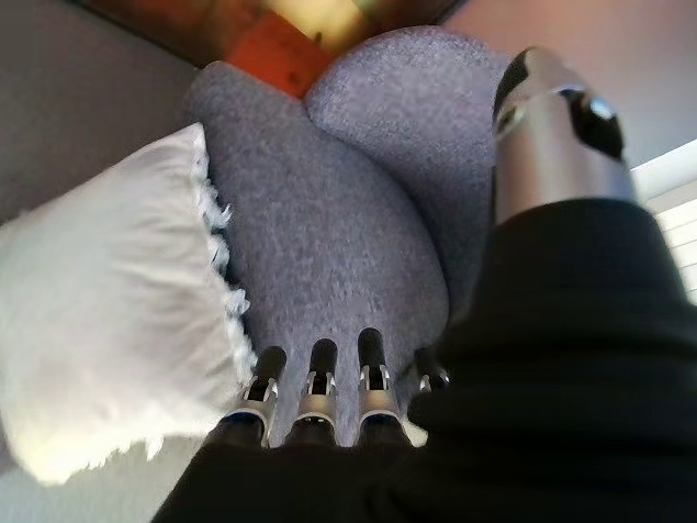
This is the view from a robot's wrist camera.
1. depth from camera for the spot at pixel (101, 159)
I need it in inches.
28.6 inches
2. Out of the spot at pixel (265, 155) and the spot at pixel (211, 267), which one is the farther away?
the spot at pixel (265, 155)
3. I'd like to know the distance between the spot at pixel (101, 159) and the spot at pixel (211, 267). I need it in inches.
20.5 inches
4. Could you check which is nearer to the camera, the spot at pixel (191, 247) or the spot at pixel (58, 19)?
the spot at pixel (191, 247)
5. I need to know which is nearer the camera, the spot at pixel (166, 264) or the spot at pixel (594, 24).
the spot at pixel (166, 264)
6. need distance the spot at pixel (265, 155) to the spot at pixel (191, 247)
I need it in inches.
7.2 inches
